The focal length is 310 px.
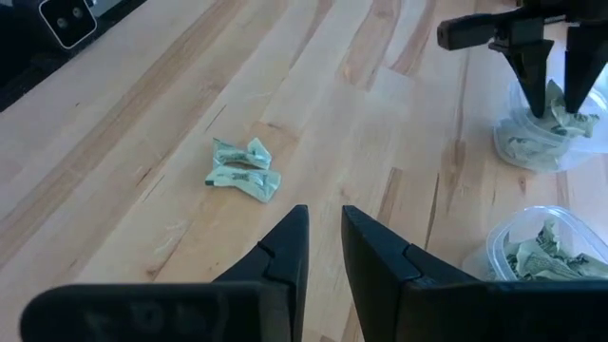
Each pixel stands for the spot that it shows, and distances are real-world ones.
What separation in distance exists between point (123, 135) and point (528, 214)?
321mm

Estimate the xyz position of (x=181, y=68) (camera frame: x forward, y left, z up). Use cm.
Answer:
(30.5, 11.8, 10.0)

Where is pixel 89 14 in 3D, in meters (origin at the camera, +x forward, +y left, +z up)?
(0.288, 0.199, 0.145)

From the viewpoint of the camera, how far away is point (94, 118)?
262 millimetres

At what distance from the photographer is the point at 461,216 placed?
10.65 inches

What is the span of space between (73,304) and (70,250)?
0.734 feet

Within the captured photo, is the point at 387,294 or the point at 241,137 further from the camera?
the point at 241,137

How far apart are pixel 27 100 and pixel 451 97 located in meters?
0.412

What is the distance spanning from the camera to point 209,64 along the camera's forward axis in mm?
314

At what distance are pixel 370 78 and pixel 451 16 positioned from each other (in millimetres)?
201

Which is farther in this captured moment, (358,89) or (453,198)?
(358,89)

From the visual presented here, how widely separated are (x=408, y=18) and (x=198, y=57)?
11.04 inches

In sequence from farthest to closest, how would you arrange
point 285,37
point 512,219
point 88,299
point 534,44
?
point 285,37, point 534,44, point 512,219, point 88,299

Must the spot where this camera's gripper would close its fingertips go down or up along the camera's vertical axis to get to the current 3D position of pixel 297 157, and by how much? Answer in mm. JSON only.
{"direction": "up", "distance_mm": 29}

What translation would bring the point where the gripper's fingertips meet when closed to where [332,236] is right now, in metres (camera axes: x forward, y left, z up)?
(0.134, -0.013, -0.034)

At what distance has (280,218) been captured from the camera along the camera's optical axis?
0.244 metres

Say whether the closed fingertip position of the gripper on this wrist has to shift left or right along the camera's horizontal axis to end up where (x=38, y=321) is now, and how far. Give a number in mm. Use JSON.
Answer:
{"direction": "left", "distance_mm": 39}

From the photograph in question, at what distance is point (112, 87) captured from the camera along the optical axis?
281 mm

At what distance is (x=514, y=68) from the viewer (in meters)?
0.265

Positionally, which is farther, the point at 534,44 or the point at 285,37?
the point at 285,37

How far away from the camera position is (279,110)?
29.8cm

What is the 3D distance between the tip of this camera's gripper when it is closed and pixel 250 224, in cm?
14.0

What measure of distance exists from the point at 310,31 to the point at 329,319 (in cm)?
30.7

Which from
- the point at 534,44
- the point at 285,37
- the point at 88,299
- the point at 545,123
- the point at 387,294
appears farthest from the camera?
the point at 285,37

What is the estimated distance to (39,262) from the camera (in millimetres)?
202

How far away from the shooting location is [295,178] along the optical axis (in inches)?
10.39

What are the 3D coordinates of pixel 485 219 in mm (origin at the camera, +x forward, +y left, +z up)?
(272, -163, -45)
